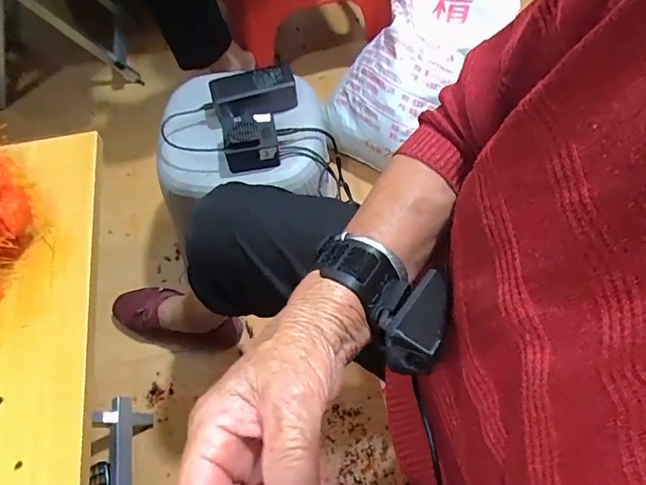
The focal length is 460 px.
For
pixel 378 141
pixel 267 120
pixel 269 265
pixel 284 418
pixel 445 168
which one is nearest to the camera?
pixel 284 418

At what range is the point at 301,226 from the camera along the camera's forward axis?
1.558 feet

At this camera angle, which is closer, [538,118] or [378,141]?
[538,118]

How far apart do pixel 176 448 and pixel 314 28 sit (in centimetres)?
99.2

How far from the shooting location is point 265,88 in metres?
0.686

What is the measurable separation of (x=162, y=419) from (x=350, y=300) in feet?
2.082

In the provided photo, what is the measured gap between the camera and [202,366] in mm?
830

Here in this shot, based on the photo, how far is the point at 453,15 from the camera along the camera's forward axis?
3.007ft

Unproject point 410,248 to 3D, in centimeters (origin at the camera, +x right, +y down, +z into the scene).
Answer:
(5.8, 0.4, 30.6)

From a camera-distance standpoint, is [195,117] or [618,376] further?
[195,117]

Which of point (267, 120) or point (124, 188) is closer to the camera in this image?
point (267, 120)

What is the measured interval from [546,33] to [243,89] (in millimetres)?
511

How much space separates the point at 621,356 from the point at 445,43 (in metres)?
0.876

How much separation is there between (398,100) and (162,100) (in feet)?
2.058

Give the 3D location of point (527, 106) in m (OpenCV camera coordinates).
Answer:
(0.104, -0.069, 0.233)

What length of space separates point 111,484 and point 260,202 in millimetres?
556

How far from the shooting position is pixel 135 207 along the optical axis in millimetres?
948

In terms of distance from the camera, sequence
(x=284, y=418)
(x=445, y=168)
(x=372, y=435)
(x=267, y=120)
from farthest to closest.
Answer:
(x=372, y=435), (x=267, y=120), (x=445, y=168), (x=284, y=418)

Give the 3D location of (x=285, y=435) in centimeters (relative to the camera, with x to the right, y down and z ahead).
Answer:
(-1.6, 8.6, 20.3)

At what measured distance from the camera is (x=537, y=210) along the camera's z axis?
223 millimetres

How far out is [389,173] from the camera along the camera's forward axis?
1.082ft

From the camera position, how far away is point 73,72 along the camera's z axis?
1.012 m

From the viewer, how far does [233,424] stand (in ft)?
0.700
